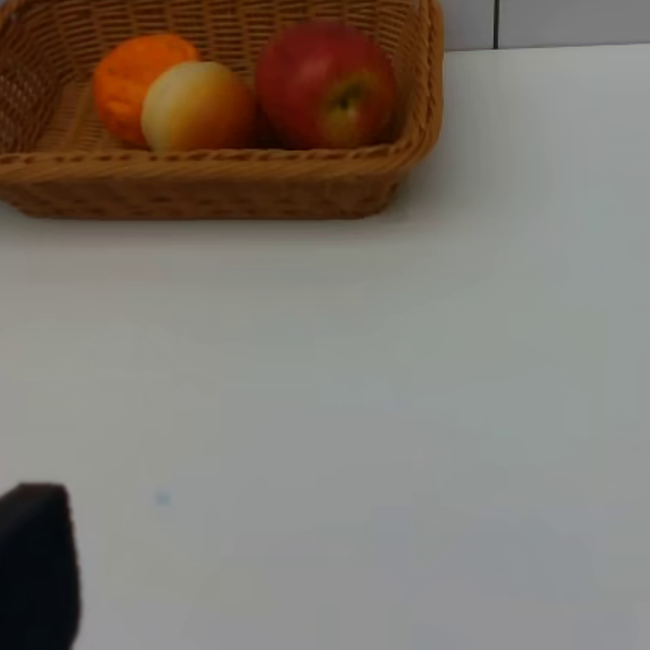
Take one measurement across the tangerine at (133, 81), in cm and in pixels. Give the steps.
Actual span: about 6.8 cm
Endpoints: (105, 126), (165, 33)
Span in the image = sqrt((165 - 105)^2 + (126 - 33)^2) = 111 px
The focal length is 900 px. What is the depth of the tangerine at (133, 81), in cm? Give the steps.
Distance from the camera = focal length * actual span / span in the image = 900 * 6.8 / 111 = 55.1 cm
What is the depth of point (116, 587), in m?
0.40
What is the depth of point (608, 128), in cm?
60.3
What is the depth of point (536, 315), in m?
0.49
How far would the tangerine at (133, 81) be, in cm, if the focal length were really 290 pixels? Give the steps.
Distance from the camera = focal length * actual span / span in the image = 290 * 6.8 / 111 = 17.8 cm
